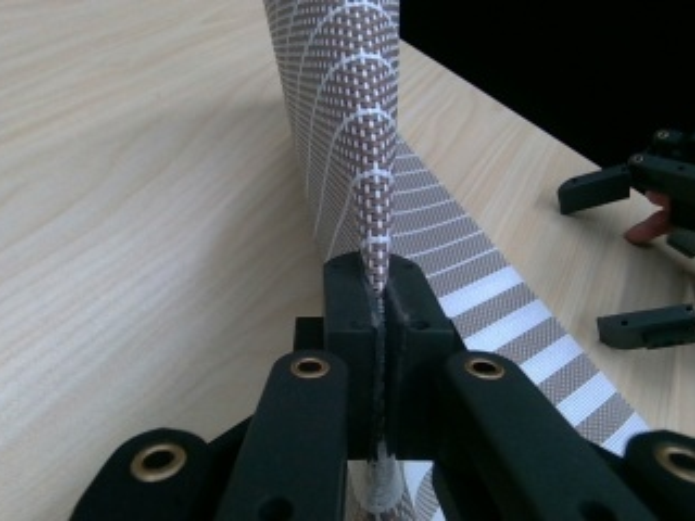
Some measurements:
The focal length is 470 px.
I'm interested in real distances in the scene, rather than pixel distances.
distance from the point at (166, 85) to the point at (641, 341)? 28.9 centimeters
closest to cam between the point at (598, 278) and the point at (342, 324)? the point at (342, 324)
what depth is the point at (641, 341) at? 23.8 centimeters
